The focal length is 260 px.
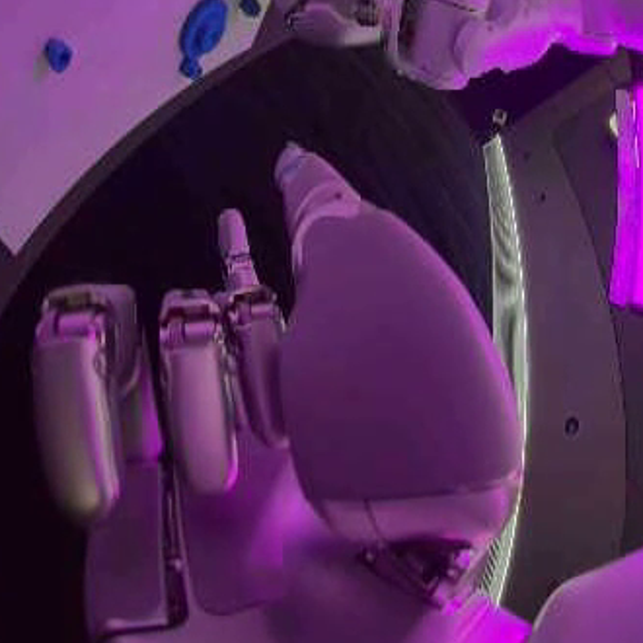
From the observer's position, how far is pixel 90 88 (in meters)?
0.115

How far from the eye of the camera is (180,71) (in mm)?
206

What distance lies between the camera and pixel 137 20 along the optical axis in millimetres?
109

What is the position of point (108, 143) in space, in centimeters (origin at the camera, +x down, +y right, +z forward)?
(-13.3, -21.2, 18.0)

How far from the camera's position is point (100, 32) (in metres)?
0.088

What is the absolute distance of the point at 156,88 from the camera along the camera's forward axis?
0.194 metres

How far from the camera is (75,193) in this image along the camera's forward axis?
0.608ft

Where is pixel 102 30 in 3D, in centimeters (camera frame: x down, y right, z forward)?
(-14.6, -14.5, 8.8)

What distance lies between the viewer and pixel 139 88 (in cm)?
16.9

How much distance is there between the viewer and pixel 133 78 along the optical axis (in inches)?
6.01

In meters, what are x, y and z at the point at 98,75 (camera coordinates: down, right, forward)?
(-0.139, -0.168, 0.113)

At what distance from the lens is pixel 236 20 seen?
22.3 cm
